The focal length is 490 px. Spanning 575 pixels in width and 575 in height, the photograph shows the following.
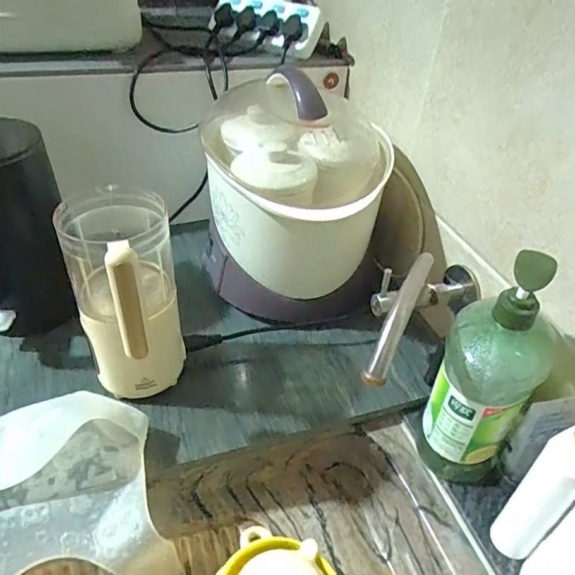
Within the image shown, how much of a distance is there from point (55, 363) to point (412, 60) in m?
0.625

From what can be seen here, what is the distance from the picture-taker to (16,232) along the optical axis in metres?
0.644

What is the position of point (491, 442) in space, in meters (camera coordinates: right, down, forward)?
(0.210, 0.159, 0.508)

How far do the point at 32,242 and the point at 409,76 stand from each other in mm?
559

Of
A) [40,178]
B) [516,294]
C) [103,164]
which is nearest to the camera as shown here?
[516,294]

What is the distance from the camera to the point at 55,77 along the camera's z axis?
0.686 meters

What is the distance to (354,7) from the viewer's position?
771 mm

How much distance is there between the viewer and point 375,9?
2.374 ft

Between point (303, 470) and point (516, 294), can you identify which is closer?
point (516, 294)

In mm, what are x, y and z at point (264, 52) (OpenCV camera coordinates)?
(-37, -376, 791)

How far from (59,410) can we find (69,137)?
53.0 centimetres

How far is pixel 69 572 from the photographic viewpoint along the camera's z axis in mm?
504

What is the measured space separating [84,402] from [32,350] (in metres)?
0.190

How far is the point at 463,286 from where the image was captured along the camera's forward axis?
0.638m

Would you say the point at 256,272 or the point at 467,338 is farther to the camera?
the point at 256,272

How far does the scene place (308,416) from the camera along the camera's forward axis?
0.595 m

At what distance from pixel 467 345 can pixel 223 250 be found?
0.363m

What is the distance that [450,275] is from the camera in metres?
0.652

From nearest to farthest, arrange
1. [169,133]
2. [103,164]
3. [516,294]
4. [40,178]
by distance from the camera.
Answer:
1. [516,294]
2. [40,178]
3. [169,133]
4. [103,164]

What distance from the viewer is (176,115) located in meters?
0.862

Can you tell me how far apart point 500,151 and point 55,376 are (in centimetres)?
60.1

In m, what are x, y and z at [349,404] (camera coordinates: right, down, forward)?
(0.077, 0.145, 0.610)

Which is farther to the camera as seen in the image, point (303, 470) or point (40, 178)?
point (303, 470)
